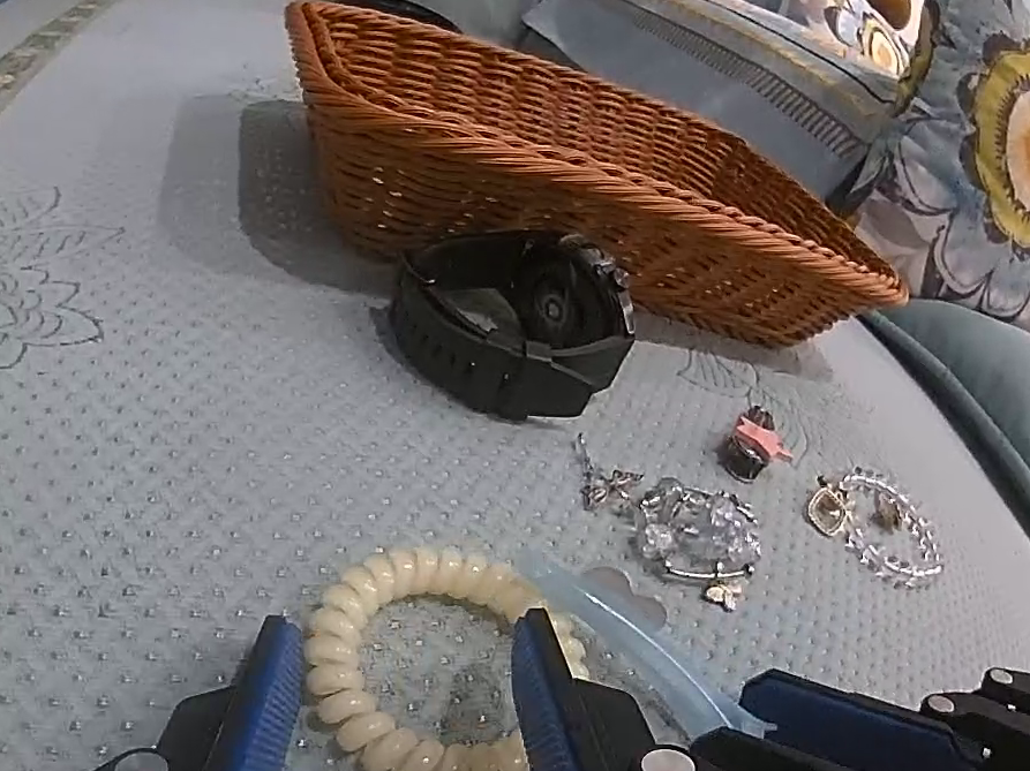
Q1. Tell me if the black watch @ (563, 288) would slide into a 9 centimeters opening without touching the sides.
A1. yes

